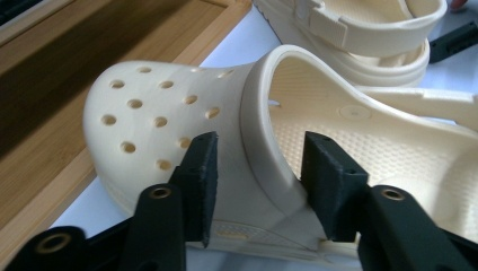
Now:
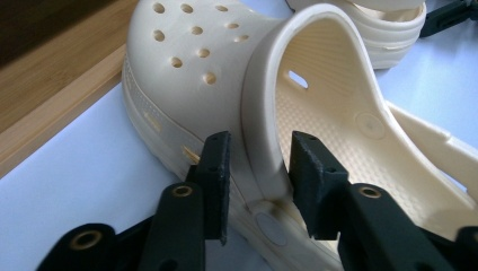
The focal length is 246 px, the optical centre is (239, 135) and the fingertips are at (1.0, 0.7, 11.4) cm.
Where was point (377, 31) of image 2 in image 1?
[375, 77]
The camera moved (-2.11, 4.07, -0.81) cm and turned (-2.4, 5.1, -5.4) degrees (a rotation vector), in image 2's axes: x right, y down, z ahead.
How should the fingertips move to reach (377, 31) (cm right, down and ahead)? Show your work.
In image 1: (375, 77)
Lens distortion: small
Corrected for the turn = (375, 77) rotated by (2.4, -5.1, 5.4) degrees = (354, 81)
Disparity in y = 81 - 31 = 50 px
Pixels from centre = 81 - 135 = -54 px
Depth = (focal length · move down - pixels from centre · move ahead) / disparity = (246 · 4.07 - (-54) · (-0.81)) / 50 = (1001.22 - 43.74) / 50 = 957.48 / 50 = 19.1 cm
Right of the camera ≈ 10.8 cm
Down from the camera ≈ -8.2 cm
Offset = (right, down, depth) - fingertips = (10.8, -8.2, 19.1) - (1.0, 0.7, 11.4) = (9.8, -8.9, 7.7) cm
Between the fingers? no
